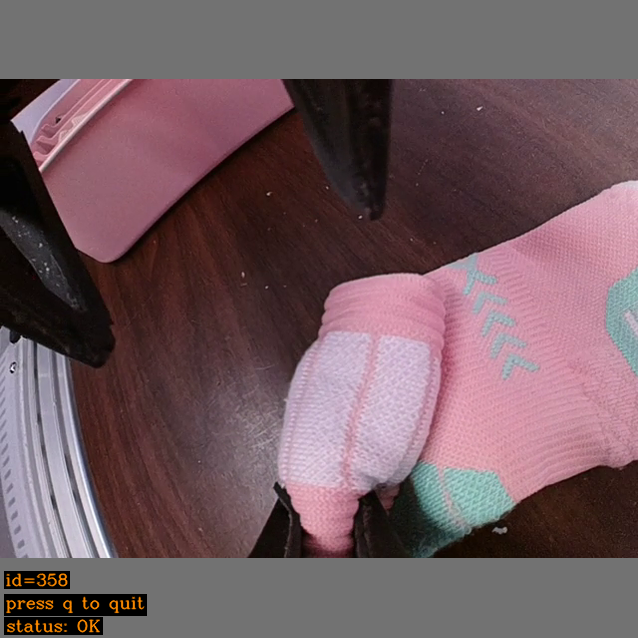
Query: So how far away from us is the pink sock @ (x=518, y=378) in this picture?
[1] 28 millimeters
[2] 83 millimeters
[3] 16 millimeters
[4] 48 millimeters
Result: 2
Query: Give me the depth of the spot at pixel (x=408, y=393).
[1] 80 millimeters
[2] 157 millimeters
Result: 1
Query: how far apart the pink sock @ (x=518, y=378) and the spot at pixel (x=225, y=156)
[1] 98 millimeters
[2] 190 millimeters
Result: 2
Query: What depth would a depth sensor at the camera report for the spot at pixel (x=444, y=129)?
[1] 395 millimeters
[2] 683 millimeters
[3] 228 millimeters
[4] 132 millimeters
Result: 4
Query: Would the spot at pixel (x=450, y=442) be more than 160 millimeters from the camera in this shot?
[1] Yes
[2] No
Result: 2
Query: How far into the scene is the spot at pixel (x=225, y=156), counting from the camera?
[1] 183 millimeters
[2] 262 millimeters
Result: 1
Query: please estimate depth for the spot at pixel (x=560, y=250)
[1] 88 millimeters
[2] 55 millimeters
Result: 1
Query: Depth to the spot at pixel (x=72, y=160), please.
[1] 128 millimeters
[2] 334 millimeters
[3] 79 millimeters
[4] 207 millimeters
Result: 1
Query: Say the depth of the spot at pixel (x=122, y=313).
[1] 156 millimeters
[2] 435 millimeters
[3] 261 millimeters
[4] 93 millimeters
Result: 1
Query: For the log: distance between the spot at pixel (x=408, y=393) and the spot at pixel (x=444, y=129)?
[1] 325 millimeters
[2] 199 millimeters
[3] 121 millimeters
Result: 3
